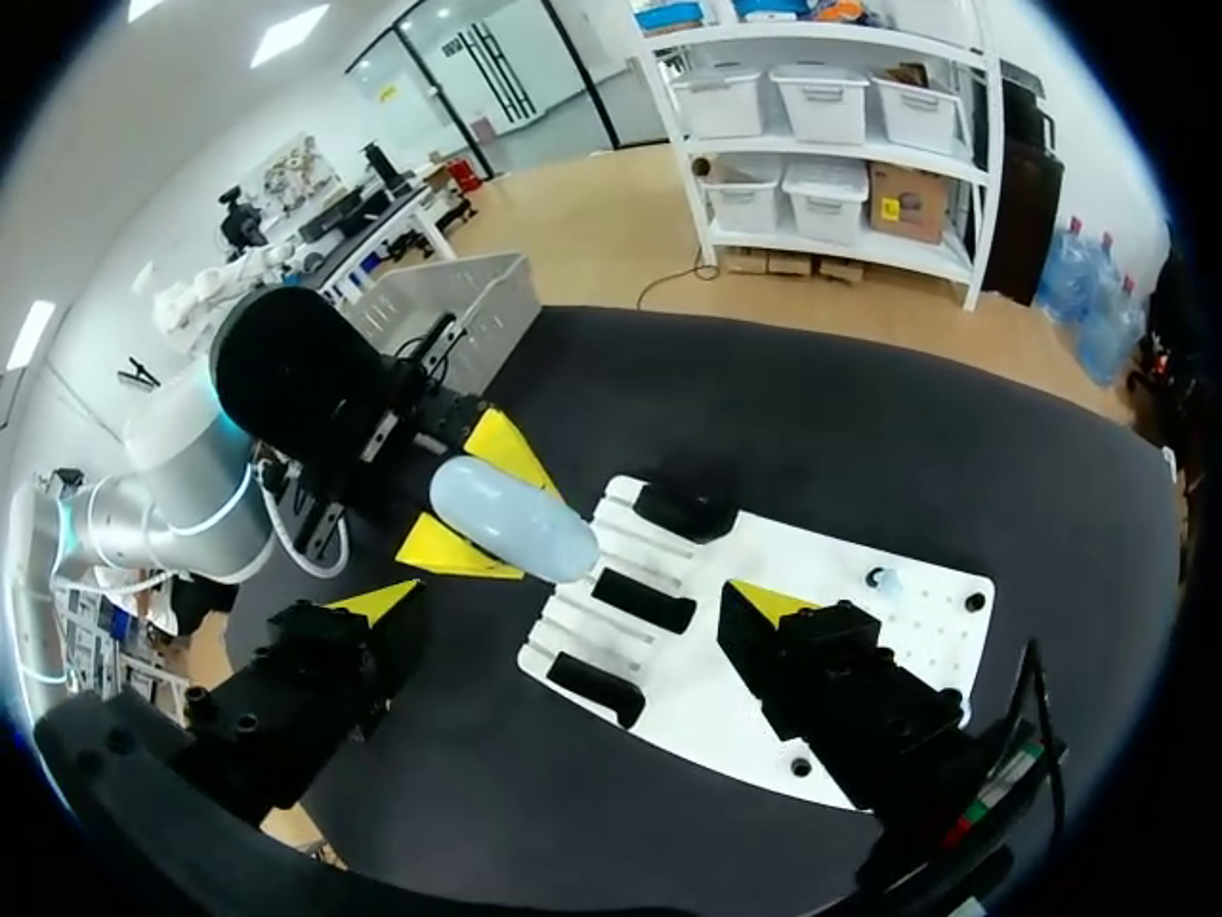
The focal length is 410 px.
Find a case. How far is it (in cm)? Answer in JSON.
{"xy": [512, 520], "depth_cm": 10.5}
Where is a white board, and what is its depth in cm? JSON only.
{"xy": [692, 698], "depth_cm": 19.7}
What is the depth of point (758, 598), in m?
0.090
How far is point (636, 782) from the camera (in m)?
0.183
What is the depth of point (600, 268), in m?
1.842
